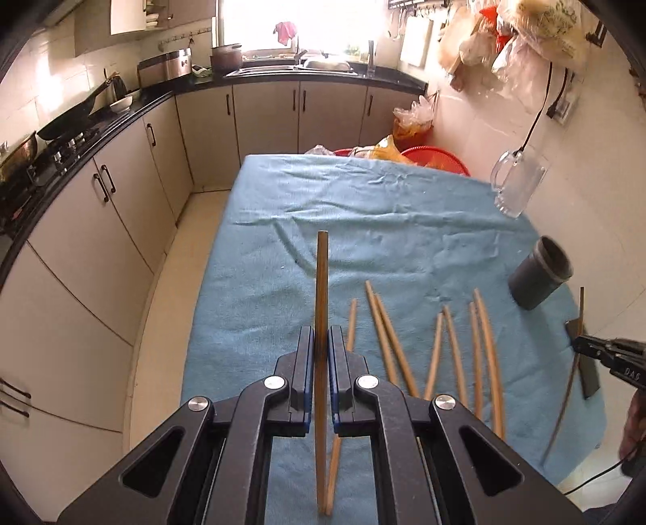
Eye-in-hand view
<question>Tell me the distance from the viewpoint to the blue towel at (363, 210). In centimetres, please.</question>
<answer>40.0 cm</answer>
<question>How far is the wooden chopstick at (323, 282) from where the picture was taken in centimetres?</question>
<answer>13.3 cm</answer>
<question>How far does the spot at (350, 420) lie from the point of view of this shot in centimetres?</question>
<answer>6.2 cm</answer>
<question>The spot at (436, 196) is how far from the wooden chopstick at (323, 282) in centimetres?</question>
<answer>42.9 cm</answer>
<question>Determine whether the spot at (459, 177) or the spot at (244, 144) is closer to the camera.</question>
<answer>the spot at (459, 177)</answer>
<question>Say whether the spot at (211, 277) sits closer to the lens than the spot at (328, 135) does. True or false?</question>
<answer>true</answer>
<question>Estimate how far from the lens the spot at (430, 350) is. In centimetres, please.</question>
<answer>25.8 cm</answer>
